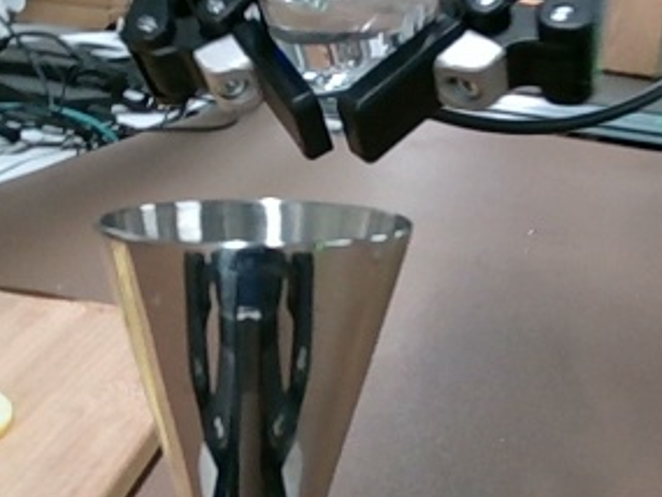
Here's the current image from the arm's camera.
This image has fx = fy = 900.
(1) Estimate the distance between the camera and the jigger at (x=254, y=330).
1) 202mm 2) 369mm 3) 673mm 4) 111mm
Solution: 4
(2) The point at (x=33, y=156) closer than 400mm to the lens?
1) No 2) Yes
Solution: 1
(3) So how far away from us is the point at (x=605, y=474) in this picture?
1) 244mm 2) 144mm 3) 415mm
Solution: 3
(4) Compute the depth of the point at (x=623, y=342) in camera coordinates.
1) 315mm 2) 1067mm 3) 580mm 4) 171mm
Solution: 3
